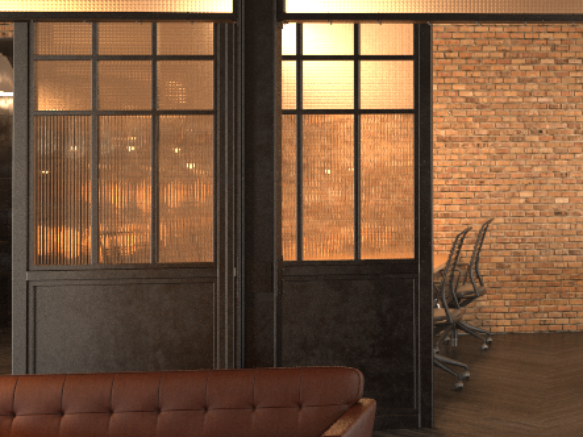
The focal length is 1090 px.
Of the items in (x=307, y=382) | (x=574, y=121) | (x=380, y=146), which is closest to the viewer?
(x=307, y=382)

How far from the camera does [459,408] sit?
6755 millimetres

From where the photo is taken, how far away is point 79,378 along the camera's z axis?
492cm

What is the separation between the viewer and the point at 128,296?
22.1ft

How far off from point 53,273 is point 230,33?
5.22ft

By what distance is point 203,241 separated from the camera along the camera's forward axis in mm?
6613

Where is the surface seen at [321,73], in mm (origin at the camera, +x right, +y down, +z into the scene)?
(161, -806, 6421)

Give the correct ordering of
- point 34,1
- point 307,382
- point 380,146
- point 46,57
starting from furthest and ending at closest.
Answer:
point 46,57, point 380,146, point 34,1, point 307,382

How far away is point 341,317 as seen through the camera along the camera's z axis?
21.1ft

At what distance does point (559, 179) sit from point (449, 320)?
9.59ft

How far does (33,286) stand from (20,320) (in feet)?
0.62

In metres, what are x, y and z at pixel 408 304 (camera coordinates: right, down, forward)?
(0.63, 0.49, 6.34)

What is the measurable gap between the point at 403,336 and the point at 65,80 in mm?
2295

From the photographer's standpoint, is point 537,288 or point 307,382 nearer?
point 307,382

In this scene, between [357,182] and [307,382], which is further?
[357,182]

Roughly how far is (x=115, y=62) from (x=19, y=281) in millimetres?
1273

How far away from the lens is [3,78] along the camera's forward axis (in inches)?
313

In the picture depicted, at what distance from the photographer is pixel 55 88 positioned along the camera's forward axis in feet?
22.3

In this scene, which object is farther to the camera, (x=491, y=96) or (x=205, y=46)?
(x=491, y=96)

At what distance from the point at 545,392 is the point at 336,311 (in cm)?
156

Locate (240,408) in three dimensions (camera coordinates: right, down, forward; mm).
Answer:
(-170, 746, 4727)

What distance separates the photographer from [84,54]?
6.74m

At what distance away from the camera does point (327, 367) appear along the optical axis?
4689 millimetres
